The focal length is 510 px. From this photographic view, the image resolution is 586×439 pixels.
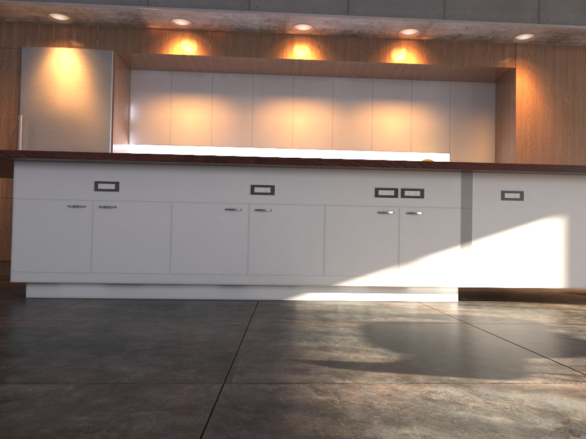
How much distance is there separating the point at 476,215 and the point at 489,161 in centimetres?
303

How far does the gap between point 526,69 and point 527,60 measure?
4.2 inches

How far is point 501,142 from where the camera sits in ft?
20.0

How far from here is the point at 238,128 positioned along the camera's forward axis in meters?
6.10

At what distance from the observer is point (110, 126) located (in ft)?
17.8

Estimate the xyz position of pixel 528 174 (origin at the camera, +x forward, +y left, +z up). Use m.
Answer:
(3.57, -1.51, 0.39)

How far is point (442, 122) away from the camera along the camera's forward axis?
626 cm

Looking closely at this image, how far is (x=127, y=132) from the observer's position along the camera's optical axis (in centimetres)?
596

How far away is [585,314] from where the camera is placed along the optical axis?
3.02 meters

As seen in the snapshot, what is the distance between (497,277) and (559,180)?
82 cm

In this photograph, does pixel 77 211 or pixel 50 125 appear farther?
pixel 50 125

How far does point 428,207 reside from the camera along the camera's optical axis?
3.52 m

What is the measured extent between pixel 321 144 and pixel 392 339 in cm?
434

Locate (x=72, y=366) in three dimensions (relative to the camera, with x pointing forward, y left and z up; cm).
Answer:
(158, 75, -42)

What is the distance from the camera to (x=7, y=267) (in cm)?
542

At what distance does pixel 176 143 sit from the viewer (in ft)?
19.9

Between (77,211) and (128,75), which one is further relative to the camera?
(128,75)

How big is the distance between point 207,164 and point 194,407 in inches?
93.7

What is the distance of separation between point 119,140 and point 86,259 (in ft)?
8.91

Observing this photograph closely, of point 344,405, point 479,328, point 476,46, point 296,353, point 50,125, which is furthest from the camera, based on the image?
point 476,46

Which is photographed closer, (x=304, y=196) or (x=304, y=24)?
(x=304, y=196)

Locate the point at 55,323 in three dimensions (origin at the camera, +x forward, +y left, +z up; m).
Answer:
(2.36, 1.21, -0.43)

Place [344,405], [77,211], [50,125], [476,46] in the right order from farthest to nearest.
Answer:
[476,46]
[50,125]
[77,211]
[344,405]
